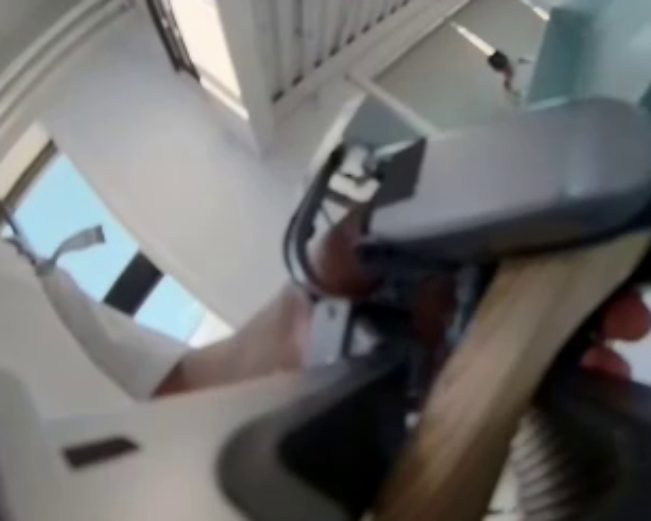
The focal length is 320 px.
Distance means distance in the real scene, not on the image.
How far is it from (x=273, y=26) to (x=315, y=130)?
1.022 m

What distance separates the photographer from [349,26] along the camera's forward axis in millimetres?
2639

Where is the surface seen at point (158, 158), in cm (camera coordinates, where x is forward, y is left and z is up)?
(277.7, 148.2, 80.6)

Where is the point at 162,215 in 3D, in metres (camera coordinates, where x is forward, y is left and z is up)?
(2.733, 1.351, 0.323)

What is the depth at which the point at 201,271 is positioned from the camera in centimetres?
271.6

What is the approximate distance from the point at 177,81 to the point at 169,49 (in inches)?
11.91

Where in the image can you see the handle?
(477, 396)

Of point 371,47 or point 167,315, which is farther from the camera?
point 167,315

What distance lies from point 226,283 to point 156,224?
75.6cm

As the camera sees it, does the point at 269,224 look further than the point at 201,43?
Yes

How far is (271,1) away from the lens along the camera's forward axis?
1764mm

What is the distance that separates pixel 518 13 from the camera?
3.289 metres

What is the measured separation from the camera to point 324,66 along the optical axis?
2.811 m

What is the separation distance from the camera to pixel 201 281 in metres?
2.712

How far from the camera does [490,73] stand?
3.118 meters

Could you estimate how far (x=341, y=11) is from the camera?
234.0 cm

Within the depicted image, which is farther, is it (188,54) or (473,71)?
(473,71)

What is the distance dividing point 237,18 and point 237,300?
1978 mm
